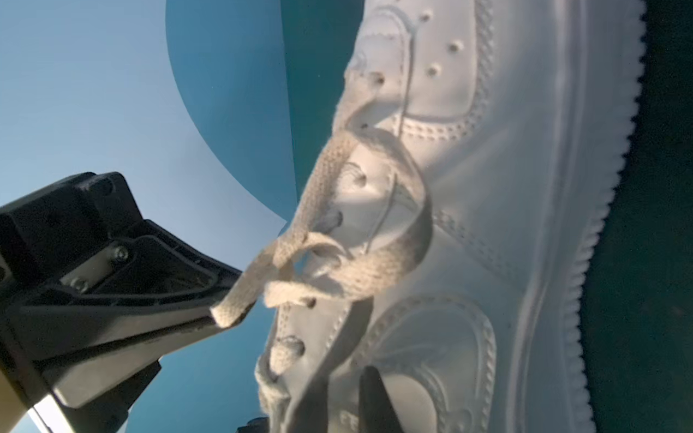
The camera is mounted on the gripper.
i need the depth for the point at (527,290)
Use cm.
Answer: roughly 10.5 centimetres
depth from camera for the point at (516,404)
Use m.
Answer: roughly 0.113 metres
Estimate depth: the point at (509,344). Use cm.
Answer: roughly 10.6 centimetres
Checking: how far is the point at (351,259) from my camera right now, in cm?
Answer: roughly 9.9 centimetres
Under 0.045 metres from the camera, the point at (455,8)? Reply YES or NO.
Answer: NO
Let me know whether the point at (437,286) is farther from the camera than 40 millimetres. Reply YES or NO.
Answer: YES
